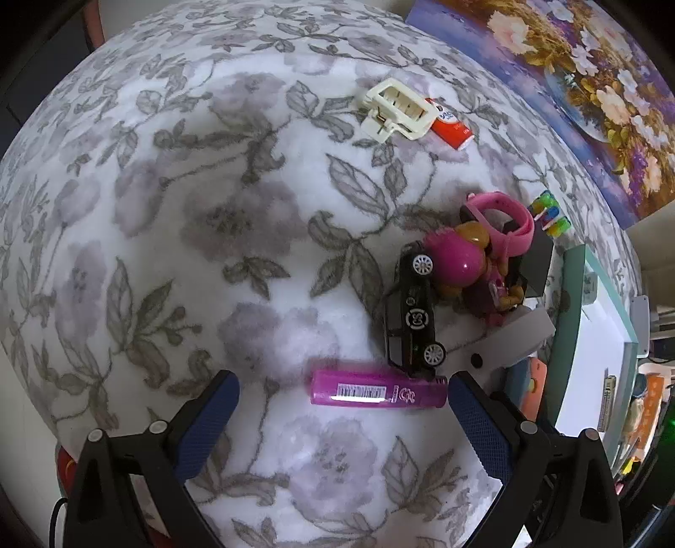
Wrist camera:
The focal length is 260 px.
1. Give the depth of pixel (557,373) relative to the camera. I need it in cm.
15.5 centimeters
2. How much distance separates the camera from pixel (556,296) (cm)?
18.6 centimeters
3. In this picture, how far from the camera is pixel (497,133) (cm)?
19.5 centimeters
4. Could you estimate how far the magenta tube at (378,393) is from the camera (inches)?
5.1 inches
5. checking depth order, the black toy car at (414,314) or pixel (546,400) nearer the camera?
The black toy car at (414,314)
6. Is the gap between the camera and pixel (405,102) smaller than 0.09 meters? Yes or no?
No
